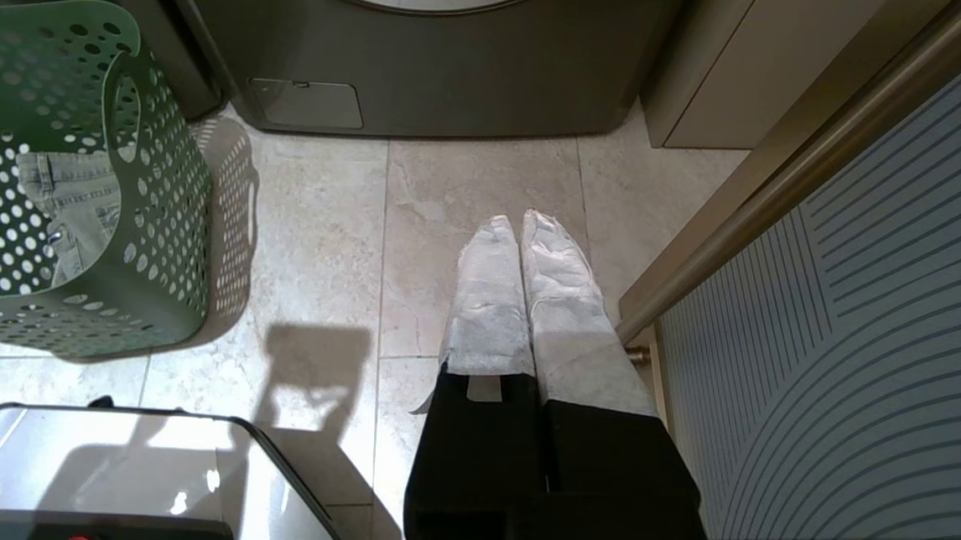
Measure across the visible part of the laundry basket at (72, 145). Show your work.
Physical size ~ 44.8 cm
Endpoints: (72, 1), (72, 355)
Size in the image = 355 - 1 = 354 px
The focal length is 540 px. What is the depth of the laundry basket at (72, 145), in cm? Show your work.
Depth = focal length * physical size / size in the image = 540 * 44.8 / 354 = 68.3 cm
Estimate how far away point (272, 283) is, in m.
0.84
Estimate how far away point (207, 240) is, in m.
0.82
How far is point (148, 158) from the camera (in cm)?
61.5
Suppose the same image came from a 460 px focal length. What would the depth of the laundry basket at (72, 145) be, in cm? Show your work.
Depth = focal length * physical size / size in the image = 460 * 44.8 / 354 = 58.2 cm
